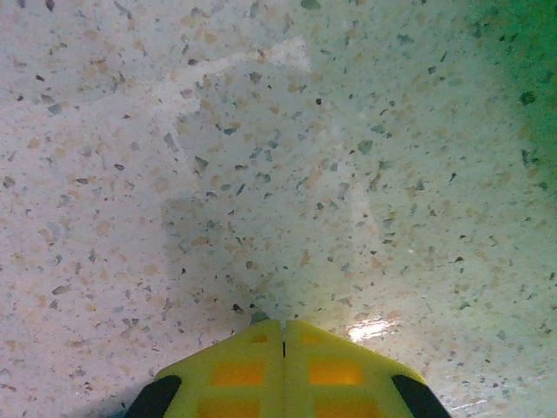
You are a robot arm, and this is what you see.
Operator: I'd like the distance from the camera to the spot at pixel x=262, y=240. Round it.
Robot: 0.09 meters
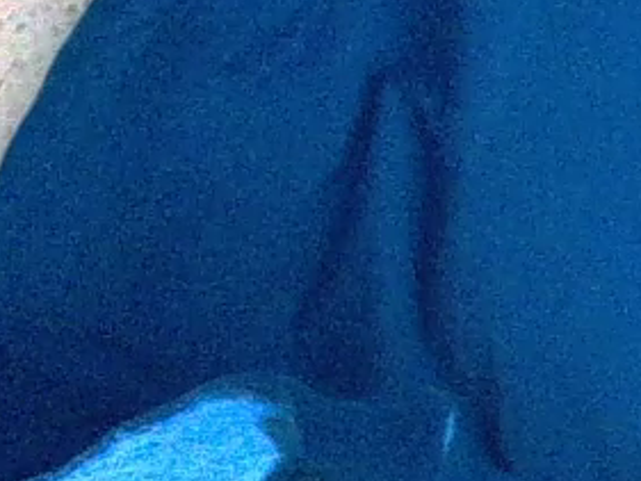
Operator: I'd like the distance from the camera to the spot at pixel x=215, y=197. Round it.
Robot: 0.26 meters
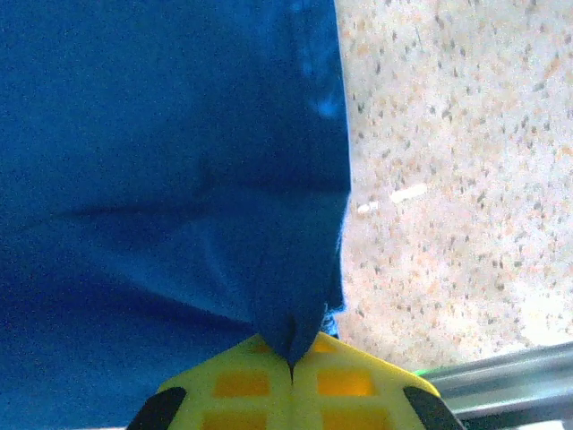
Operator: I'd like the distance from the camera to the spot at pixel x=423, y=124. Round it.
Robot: 0.15 meters
